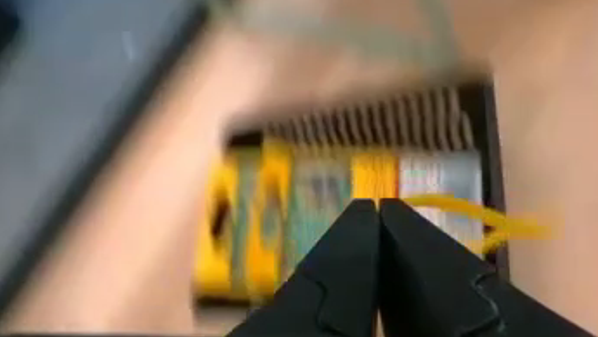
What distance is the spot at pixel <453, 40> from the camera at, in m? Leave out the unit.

0.33

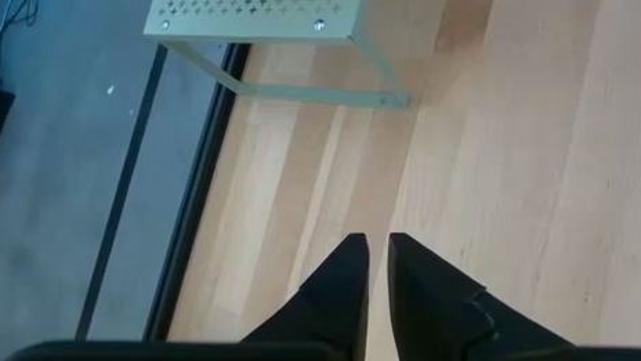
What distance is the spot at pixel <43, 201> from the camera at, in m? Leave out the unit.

2.10

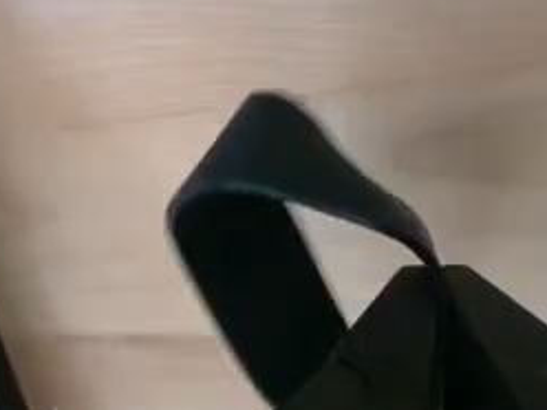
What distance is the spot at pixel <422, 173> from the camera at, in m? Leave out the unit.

0.13

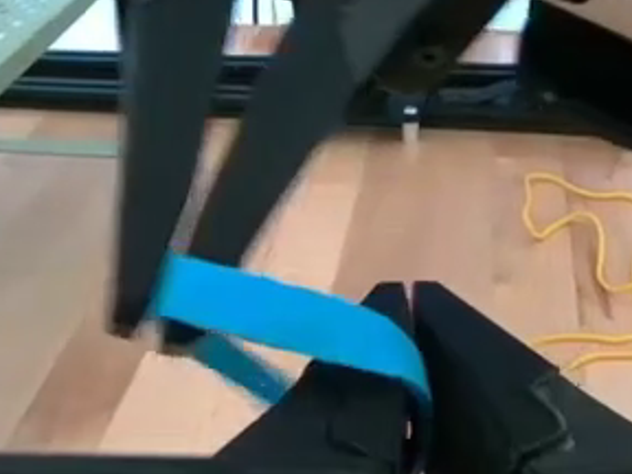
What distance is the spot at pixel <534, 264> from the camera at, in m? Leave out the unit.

0.43

